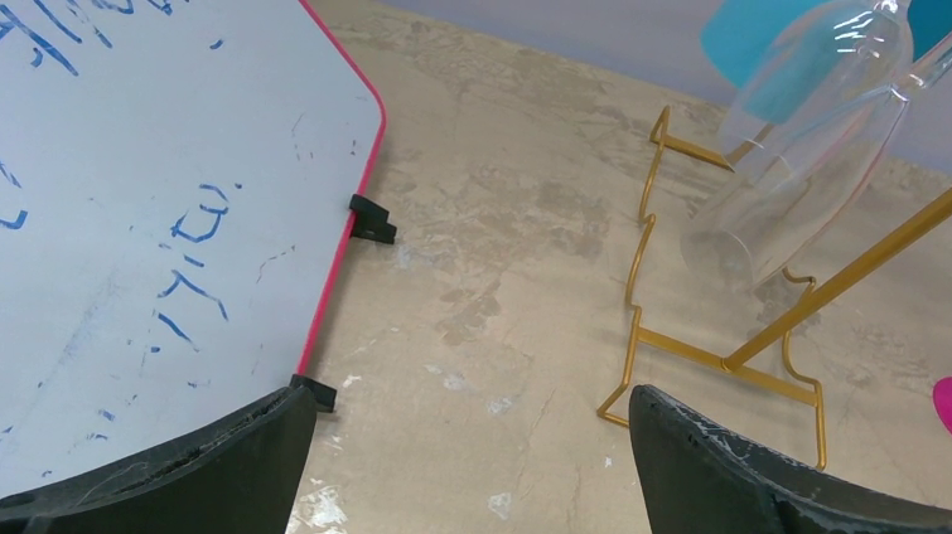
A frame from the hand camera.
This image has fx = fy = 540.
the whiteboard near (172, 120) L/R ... left
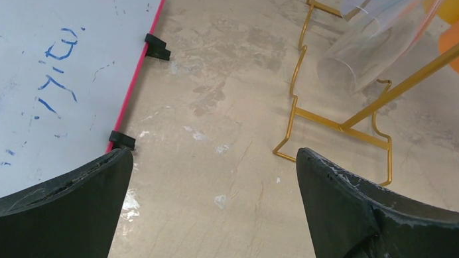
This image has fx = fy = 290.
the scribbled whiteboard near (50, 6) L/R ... left
